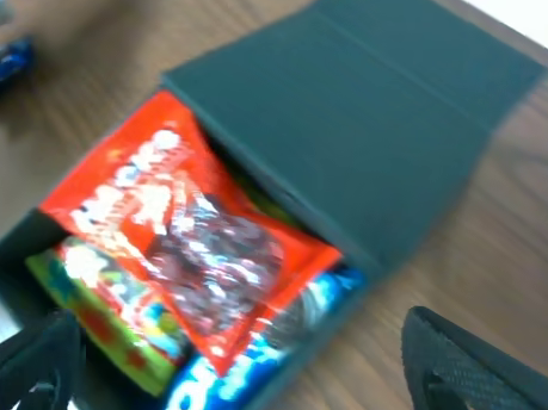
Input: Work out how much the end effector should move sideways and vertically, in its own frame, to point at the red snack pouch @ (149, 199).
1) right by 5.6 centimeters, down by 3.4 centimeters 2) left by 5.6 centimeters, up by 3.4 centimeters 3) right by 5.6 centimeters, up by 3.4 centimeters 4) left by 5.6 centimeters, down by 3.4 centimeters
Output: 4) left by 5.6 centimeters, down by 3.4 centimeters
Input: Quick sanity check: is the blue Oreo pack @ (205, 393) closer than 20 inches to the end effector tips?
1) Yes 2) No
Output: 1) Yes
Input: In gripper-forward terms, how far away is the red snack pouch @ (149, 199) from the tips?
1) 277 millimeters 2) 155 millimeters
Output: 2) 155 millimeters
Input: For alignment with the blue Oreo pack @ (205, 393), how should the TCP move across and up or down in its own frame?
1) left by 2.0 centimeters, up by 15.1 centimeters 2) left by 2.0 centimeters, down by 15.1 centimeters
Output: 2) left by 2.0 centimeters, down by 15.1 centimeters
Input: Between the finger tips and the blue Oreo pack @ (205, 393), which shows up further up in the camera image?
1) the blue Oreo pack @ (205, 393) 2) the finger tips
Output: 2) the finger tips
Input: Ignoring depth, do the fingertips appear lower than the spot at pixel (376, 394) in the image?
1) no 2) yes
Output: 1) no
